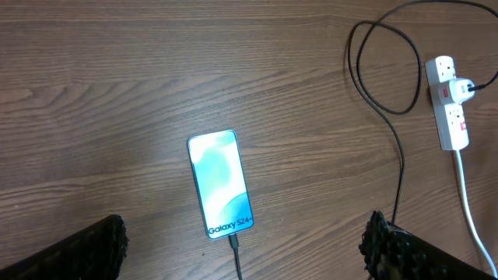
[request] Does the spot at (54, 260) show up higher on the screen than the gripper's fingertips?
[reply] No
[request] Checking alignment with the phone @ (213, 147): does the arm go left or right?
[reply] Left
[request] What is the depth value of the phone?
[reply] About 38.9 centimetres
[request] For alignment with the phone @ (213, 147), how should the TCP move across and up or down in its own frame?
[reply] Left by 5.5 centimetres; down by 10.8 centimetres
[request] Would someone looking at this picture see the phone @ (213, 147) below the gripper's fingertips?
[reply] No
